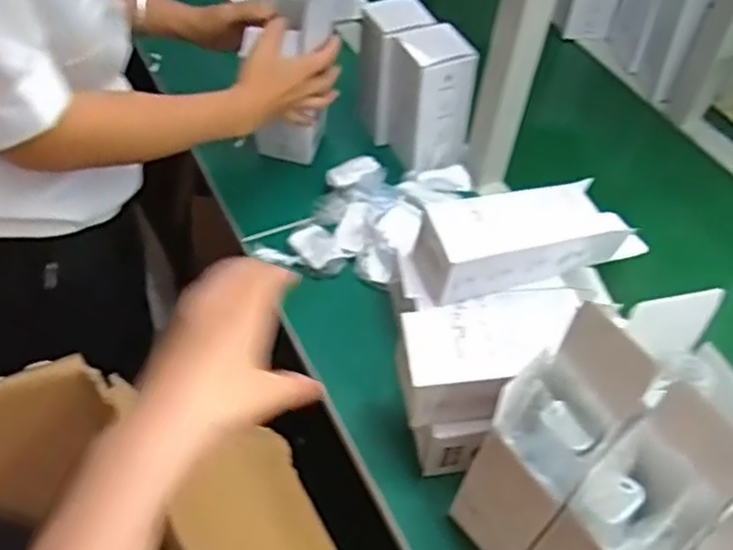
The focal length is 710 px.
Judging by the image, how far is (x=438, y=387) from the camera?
556 millimetres

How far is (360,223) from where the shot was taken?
2.697 feet

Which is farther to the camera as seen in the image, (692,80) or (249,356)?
(692,80)

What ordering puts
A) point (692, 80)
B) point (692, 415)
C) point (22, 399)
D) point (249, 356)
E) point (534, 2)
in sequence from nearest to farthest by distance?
point (249, 356), point (692, 415), point (22, 399), point (534, 2), point (692, 80)

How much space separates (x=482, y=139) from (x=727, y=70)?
34.3cm

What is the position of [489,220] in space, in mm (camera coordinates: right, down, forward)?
(115, -51, 668)

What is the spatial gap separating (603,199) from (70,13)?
949 mm

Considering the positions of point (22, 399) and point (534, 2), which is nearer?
point (22, 399)

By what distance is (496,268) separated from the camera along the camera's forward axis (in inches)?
26.12

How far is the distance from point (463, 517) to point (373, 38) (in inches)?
21.76

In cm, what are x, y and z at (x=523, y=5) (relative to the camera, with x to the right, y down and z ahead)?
(15.7, -26.9, 71.8)

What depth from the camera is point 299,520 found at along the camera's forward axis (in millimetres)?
601

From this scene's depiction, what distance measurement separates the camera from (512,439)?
1.664ft

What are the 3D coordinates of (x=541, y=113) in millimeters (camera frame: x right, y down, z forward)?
(308, -284, 1265)

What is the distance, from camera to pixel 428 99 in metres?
0.818

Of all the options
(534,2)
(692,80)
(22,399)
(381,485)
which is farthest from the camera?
(692,80)

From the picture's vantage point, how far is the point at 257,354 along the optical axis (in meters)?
0.366

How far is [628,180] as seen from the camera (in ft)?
3.908

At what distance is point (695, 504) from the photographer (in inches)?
17.55

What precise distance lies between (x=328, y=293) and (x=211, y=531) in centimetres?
30.6

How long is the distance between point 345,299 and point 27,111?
1.230 ft

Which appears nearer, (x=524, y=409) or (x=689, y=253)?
(x=524, y=409)

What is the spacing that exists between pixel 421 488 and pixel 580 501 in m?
0.205
